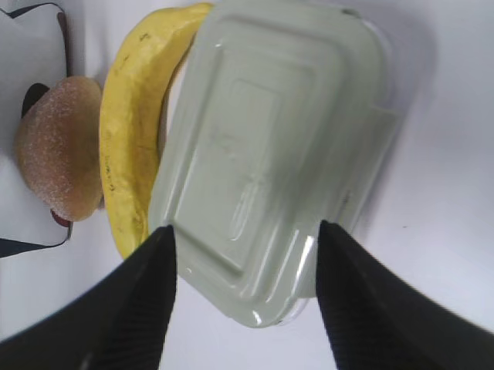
[request] To reach the bread, which way would the box seen at (270, 154) need to slide across the image, right or left?
(a) right
(b) left
[reply] (b) left
[request] gripper stays still: does the banana need to go right to line up with it?
(a) Yes
(b) No
[reply] (a) Yes
[request] The banana stays put; to reach it, must the box seen at (270, 154) move farther from the camera or closer to it?
(a) closer
(b) farther
[reply] (b) farther
